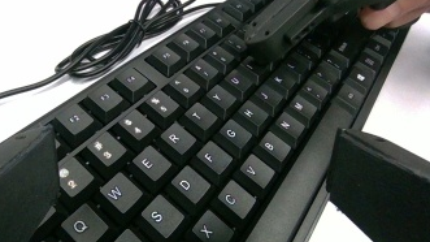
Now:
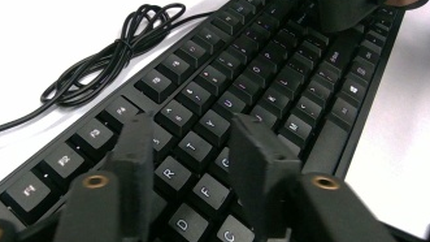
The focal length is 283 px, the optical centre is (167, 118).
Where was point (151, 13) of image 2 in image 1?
[164, 0]
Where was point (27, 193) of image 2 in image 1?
hidden
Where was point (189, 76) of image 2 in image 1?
[198, 54]
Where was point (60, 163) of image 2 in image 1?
[70, 121]
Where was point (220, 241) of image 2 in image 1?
[220, 202]
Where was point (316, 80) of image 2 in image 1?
[323, 66]
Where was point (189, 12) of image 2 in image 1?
[200, 0]
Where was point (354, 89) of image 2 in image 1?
[361, 77]
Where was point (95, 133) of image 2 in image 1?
[105, 97]
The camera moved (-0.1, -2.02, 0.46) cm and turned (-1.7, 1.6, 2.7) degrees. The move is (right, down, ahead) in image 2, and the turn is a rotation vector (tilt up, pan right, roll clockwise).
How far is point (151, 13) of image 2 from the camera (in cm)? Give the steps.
Same point in image 1: (164, 0)
Lens distortion: small
Without the rotation = (164, 0) rotated by (1.7, -1.6, -2.7) degrees = (150, -10)
Shift in y = -10 - 13 = -23 px
Pixels from centre = -10 - 118 = -128 px
Depth = (focal length × move down - pixels from centre × move ahead) / shift = (283 × (-2.02) - (-128) × 0.46) / (-23) = (-571.66 - (-58.88)) / (-23) = -512.78 / (-23) = 22.3 cm
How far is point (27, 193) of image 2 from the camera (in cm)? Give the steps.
Same point in image 1: hidden, so can't triangulate
Depth ≈ 11.7 cm
